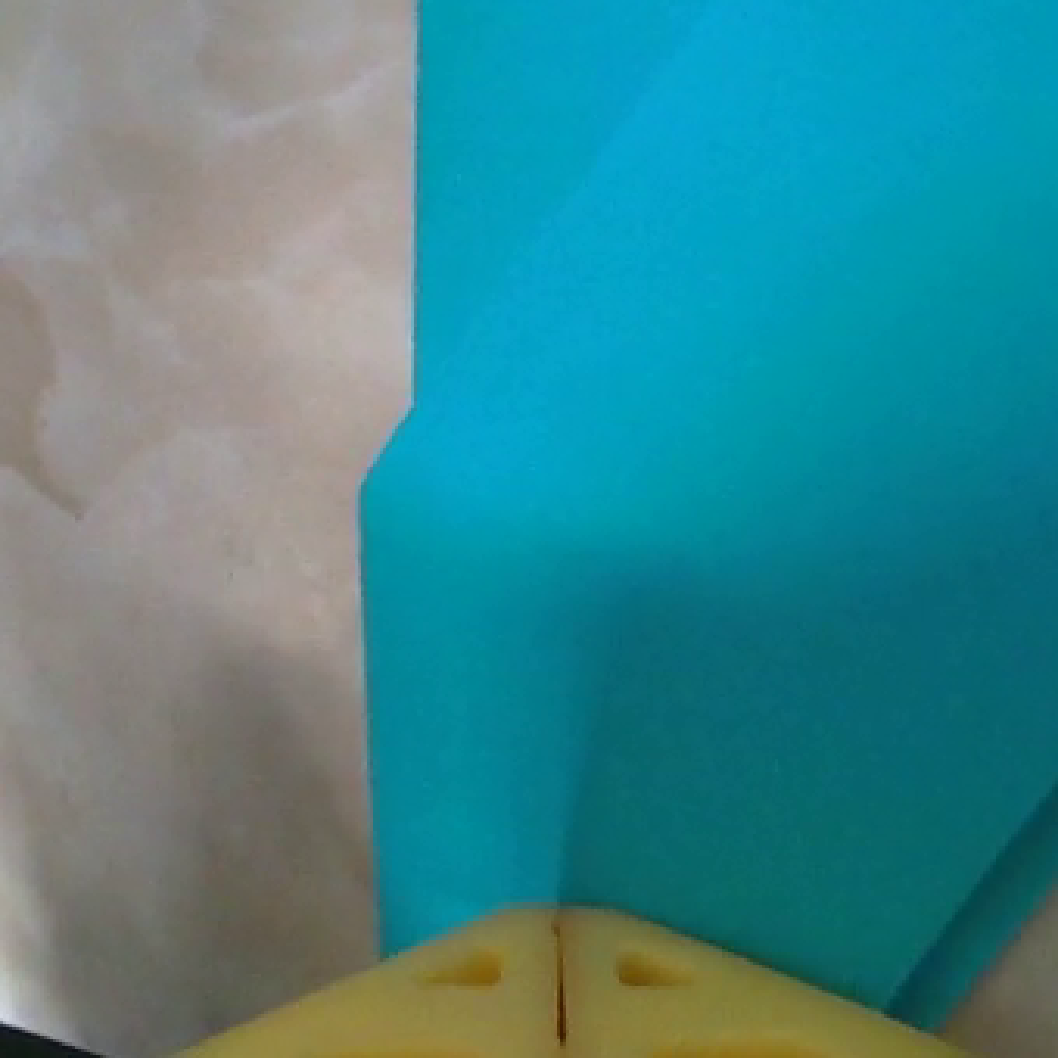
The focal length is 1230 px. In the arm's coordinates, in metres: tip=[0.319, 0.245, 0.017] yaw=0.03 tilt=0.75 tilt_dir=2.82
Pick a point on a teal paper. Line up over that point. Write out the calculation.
Teal paper: at (978, 200)
Going straight down, the gripper lands at: (605, 940)
Gap right in the picture ≈ 0.028 m
Gap up in the picture ≈ 0.056 m
Picture right, in the arm's axes = (cos(yaw), sin(yaw)) = (cos(0.03), sin(0.03)) = (1.000, 0.030)
Picture up, in the arm's axes = (-sin(yaw), cos(yaw)) = (-0.030, 1.000)
Move = gap right × picture right + gap up × picture up = 0.028 × (1.000, 0.030) + 0.056 × (-0.030, 1.000) = (0.026, 0.057) m
Target = tip + move = (0.319, 0.245) + (0.026, 0.057) = (0.345, 0.302) m
Distance to move = √(0.026² + 0.057²) = 0.063 m
Lined up before the move (within 0.02 m)? 0.063 ≥ 0.02, so no
